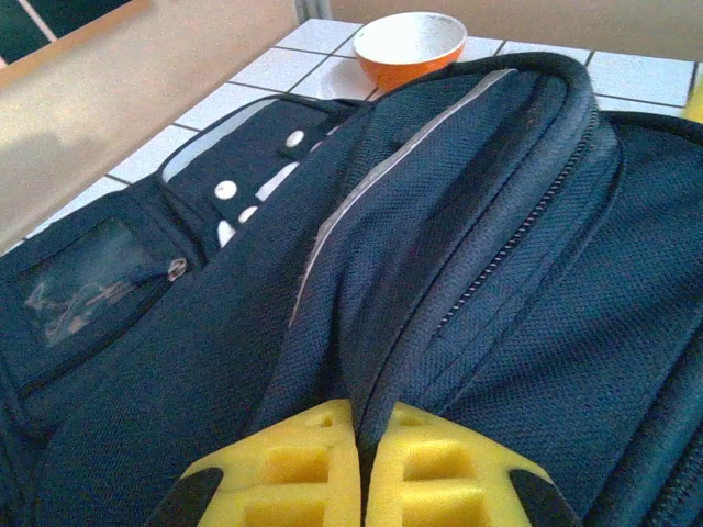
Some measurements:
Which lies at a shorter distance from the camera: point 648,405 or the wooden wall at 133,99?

point 648,405

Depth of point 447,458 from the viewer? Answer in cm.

7.0

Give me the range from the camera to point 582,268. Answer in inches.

4.3

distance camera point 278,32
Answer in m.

0.659

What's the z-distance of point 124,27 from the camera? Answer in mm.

466

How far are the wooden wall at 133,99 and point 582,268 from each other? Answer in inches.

20.9

